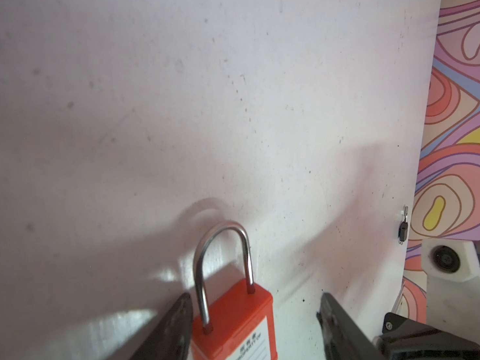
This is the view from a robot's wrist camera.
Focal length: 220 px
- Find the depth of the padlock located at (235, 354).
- 0.095 m, roughly.
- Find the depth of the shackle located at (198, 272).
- 0.095 m, roughly.
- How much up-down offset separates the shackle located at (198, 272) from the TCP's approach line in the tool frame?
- Moving 0.013 m up aligns it.
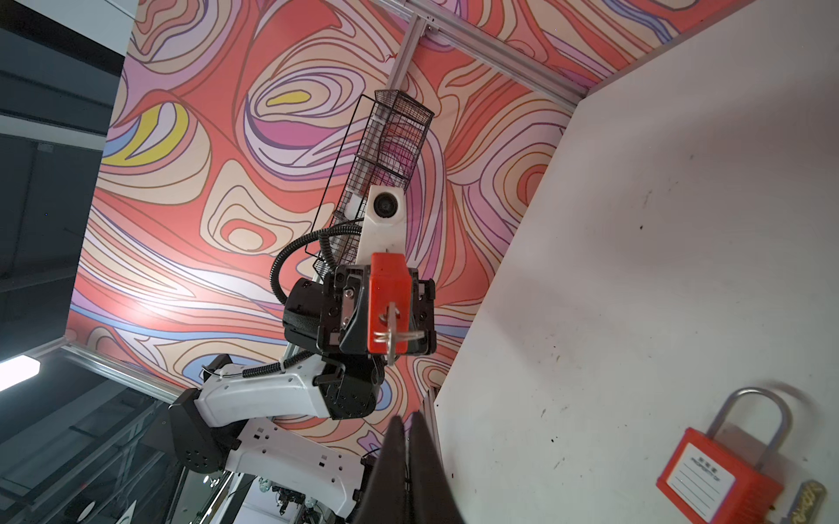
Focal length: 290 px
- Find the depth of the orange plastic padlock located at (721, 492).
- 0.170 m, roughly.
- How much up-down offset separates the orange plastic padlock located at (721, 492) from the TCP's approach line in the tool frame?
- Moving 0.100 m down aligns it.
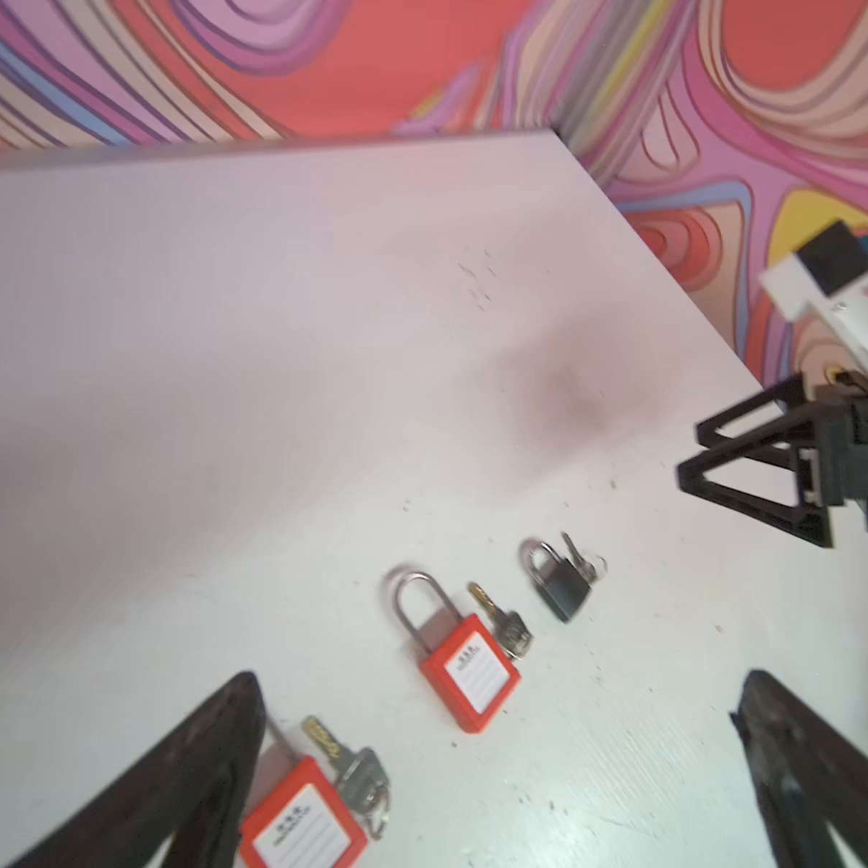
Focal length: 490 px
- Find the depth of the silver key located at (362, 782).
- 0.242 m, roughly.
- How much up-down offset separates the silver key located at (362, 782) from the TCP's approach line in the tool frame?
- Moving 0.170 m down aligns it.
